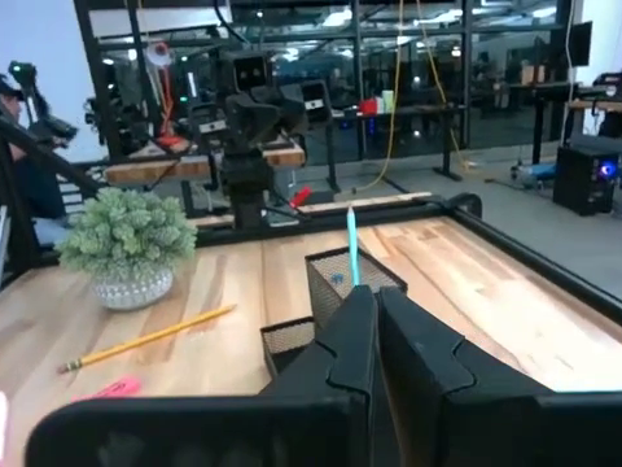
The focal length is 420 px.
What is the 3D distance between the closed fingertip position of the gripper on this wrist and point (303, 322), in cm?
31.3

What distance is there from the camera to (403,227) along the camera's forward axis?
0.743 meters

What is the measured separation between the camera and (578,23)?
3.373 meters

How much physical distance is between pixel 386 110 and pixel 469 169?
68.01 inches

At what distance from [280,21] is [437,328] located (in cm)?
475.9

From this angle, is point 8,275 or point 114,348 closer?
point 114,348

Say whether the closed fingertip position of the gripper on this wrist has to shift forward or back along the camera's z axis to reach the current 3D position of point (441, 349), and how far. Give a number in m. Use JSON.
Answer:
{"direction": "back", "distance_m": 0.038}

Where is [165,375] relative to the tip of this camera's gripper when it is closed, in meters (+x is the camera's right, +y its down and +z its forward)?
(-0.156, 0.117, 0.302)

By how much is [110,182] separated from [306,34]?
3.321m

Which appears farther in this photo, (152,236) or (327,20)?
(327,20)

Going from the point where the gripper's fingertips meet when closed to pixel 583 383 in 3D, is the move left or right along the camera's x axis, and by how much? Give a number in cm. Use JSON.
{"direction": "right", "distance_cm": 21.0}

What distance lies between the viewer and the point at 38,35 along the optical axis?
301.4 centimetres

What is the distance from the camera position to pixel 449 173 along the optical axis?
462.4 centimetres

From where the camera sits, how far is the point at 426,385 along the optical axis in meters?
0.067

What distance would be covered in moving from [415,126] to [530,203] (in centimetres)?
181.7

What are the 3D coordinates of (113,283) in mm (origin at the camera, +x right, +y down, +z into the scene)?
(-229, 58, 509)

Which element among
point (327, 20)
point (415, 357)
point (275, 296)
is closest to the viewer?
point (415, 357)

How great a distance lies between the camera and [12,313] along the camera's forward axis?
0.563 metres

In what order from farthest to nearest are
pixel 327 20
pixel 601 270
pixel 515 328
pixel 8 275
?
pixel 327 20 → pixel 601 270 → pixel 8 275 → pixel 515 328

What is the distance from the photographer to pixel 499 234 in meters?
0.641

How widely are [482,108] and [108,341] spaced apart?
509.4 cm

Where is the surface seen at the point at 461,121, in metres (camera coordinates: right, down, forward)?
(1.813, -1.345, 4.912)

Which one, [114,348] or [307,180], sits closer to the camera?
[114,348]

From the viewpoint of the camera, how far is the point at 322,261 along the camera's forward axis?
0.396 m

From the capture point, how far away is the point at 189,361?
16.87 inches

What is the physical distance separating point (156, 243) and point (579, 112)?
3.961m

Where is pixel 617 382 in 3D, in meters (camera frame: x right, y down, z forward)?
(0.257, 0.125, 0.332)
